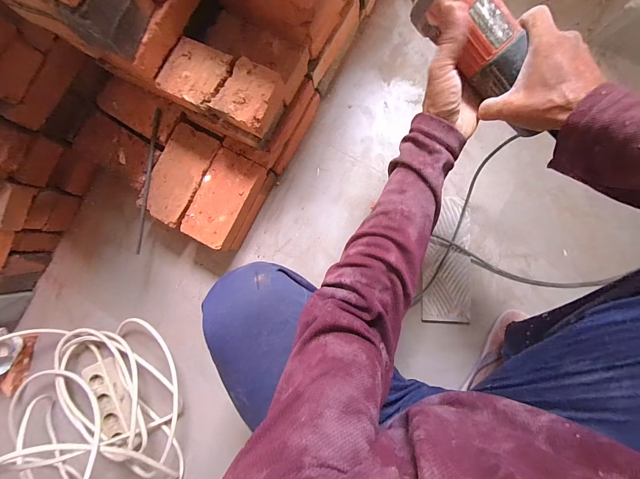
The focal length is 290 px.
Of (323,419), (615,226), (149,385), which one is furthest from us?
(149,385)

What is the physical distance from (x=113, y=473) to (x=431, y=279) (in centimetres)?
77.4

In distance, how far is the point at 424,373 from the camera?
2.055 feet

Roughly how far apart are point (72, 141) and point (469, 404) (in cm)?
86.6

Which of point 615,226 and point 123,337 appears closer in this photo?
point 615,226

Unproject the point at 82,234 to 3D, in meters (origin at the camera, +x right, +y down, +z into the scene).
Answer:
(-0.584, -0.013, 0.725)

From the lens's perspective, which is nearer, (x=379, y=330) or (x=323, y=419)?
(x=323, y=419)

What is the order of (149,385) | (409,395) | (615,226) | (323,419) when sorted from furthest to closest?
(149,385)
(615,226)
(409,395)
(323,419)

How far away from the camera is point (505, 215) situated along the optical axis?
0.611 meters

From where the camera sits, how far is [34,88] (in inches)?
21.32

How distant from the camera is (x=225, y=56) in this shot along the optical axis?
49.0 centimetres

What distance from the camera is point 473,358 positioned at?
0.608 m

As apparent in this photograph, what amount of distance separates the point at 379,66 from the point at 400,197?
1.526ft

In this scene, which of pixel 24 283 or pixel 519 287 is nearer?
pixel 519 287

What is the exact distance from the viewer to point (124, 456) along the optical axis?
1.815ft

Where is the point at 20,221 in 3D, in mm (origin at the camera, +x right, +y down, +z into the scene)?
(-631, -38, 621)

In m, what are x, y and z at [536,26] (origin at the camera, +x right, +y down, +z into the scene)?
(0.213, -0.210, 0.291)

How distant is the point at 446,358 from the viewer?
24.51 inches

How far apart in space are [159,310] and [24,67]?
508 mm

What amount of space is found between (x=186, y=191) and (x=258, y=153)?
0.547 ft

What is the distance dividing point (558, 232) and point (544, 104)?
42.5 cm

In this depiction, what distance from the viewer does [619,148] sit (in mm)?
259

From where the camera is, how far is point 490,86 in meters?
0.327
